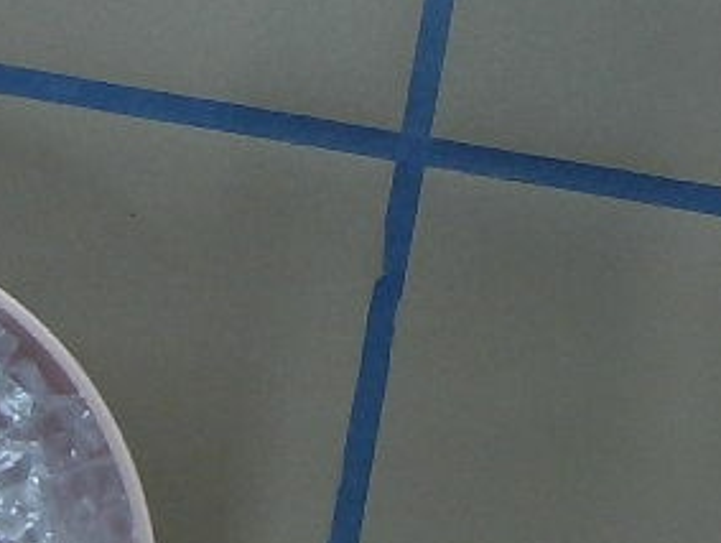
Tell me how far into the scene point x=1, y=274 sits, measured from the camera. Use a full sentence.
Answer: From the lens, point x=1, y=274 is about 40.3 centimetres away.
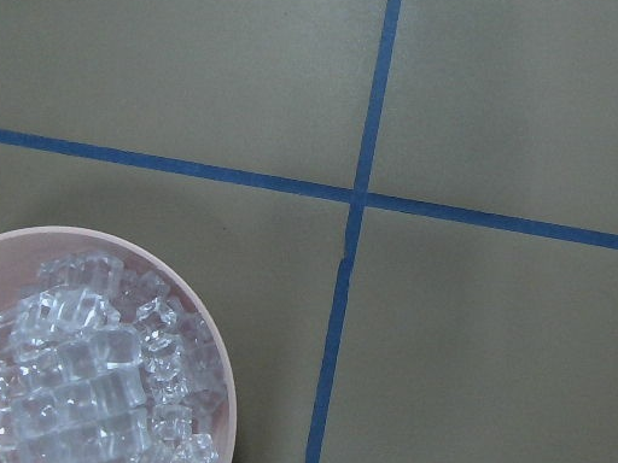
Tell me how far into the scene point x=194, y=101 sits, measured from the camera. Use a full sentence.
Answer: From the lens, point x=194, y=101 is about 41.2 centimetres away.
